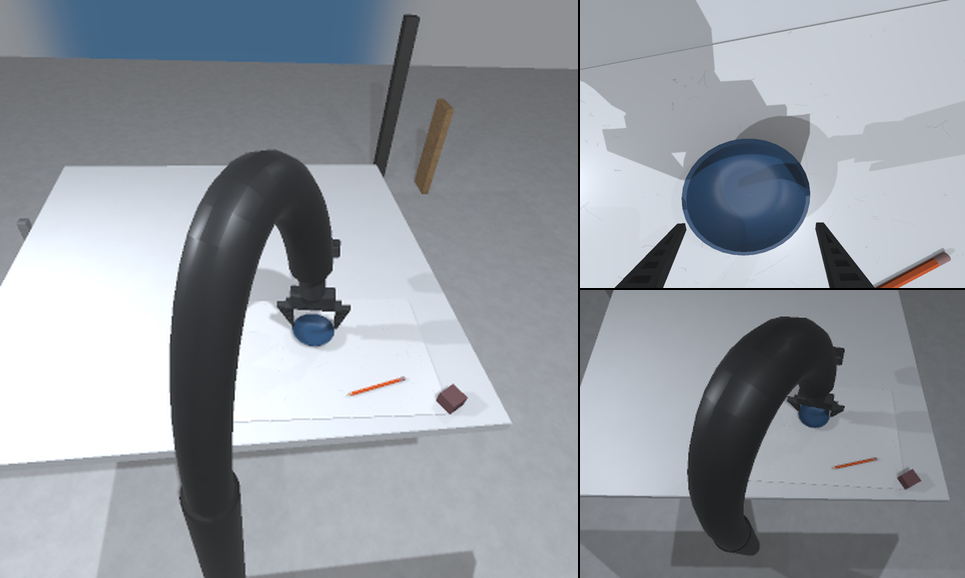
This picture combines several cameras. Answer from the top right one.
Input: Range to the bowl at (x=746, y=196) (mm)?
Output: Somewhere near 168 mm.
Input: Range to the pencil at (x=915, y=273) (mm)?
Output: Somewhere near 205 mm.
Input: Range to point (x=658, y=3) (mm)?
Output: Somewhere near 136 mm.
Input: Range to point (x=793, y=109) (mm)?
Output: Somewhere near 160 mm.
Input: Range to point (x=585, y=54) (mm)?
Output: Somewhere near 137 mm.
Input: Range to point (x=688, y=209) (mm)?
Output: Somewhere near 146 mm.
